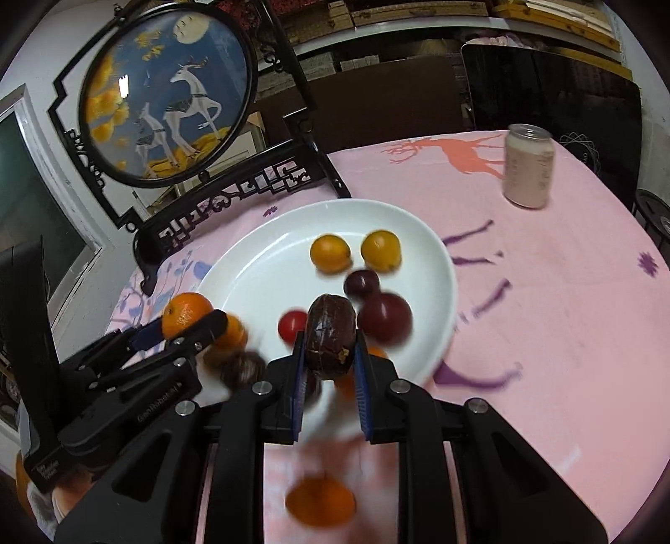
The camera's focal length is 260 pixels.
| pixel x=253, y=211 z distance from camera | 16 inches |
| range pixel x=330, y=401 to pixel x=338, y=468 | 2 inches |
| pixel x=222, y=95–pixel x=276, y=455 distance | 17 inches |
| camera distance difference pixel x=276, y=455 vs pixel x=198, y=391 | 2 inches |
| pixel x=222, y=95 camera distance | 11 inches |
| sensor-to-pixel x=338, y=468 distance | 5 inches |
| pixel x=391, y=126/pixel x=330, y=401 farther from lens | pixel x=391, y=126 |
